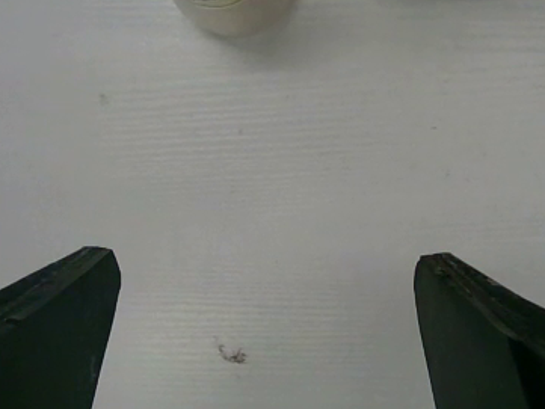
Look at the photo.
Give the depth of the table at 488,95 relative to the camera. 30.5 cm
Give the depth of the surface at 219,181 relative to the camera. 32.3 cm
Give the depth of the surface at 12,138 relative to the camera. 32.6 cm
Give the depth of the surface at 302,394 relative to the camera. 34.5 cm
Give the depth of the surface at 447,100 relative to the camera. 30.7 cm
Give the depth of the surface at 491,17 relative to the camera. 29.7 cm
